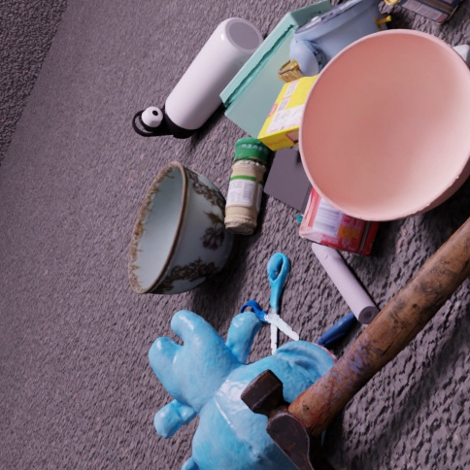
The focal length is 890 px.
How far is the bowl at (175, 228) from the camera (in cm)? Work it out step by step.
Edges: (177, 162), (177, 294)
Real size parallel to the image plane: about 15.7 cm
Size in pixels = 294 - 162 = 132 px
Distance = focal length * real size / size in pixels = 890 * 15.7 / 132 = 105.9 cm
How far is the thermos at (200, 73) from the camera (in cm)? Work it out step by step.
Edges: (251, 22), (144, 136)
Real size parallel to the image plane: about 21.6 cm
Size in pixels = sqrt((251 - 144)^2 + (136 - 22)^2) = 156 px
Distance = focal length * real size / size in pixels = 890 * 21.6 / 156 = 123.2 cm
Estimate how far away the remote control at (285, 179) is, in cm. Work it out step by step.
Edges: (295, 146), (295, 209)
Real size parallel to the image plane: about 6.7 cm
Size in pixels = 209 - 146 = 63 px
Distance = focal length * real size / size in pixels = 890 * 6.7 / 63 = 94.7 cm
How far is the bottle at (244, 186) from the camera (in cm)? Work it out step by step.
Edges: (254, 137), (237, 234)
Real size parallel to the image plane: about 11.3 cm
Size in pixels = sqrt((254 - 237)^2 + (234 - 137)^2) = 98 px
Distance = focal length * real size / size in pixels = 890 * 11.3 / 98 = 102.6 cm
